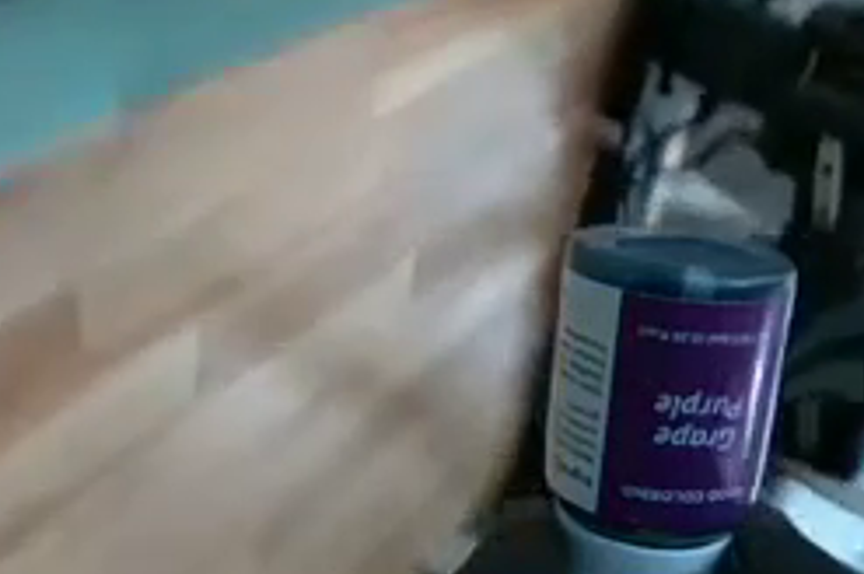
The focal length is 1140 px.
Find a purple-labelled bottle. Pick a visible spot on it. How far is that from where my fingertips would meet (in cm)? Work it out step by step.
Where the fingertips would meet: pixel (674, 570), depth ≈ 11.0 cm
Purple-labelled bottle: pixel (673, 302), depth ≈ 9.2 cm
Forward = object depth − fingertip depth = 9.2 − 11.0 = -1.8 cm
Right of the fingertips ≈ -0.2 cm
Down from the fingertips ≈ -2.5 cm
Distance = √(forward² + right² + down²) = √((-1.8)² + (-0.2)² + (-2.5)²) = 3.1 cm
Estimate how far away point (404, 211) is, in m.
0.496
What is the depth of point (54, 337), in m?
0.325
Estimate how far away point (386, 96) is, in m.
0.437
